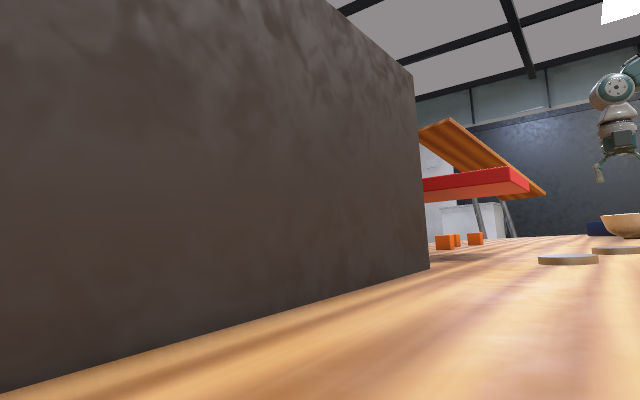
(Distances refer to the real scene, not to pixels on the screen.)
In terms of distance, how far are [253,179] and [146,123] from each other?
66 mm

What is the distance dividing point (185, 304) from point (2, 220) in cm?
7.5

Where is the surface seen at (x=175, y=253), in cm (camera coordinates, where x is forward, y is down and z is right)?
(16.8, 2.4, -6.4)

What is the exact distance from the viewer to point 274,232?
0.223 metres

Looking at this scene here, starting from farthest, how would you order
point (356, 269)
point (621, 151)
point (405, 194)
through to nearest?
point (621, 151) → point (405, 194) → point (356, 269)

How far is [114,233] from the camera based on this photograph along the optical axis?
0.483 ft

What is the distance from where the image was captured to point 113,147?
0.150 metres

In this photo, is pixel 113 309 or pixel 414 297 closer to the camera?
pixel 113 309

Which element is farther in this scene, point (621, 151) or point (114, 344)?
point (621, 151)

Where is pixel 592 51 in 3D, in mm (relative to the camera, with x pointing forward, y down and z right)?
(5503, -2141, 3929)

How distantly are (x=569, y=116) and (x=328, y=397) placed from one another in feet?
22.605

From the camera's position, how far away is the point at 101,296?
0.141 meters

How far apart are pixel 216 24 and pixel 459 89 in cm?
703.9

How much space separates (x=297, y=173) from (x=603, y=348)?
0.176 metres

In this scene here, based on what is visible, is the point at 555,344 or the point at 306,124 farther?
the point at 306,124

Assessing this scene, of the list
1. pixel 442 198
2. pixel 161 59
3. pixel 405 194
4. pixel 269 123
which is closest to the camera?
pixel 161 59

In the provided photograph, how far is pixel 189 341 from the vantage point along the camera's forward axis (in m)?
0.165

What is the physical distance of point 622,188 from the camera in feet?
17.494

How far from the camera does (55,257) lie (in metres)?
0.130

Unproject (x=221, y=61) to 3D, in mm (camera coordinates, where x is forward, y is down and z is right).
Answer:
(203, -74, -52)

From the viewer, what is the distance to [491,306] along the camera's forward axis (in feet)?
0.657

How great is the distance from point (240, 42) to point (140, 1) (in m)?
0.060

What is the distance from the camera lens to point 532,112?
603.4 cm
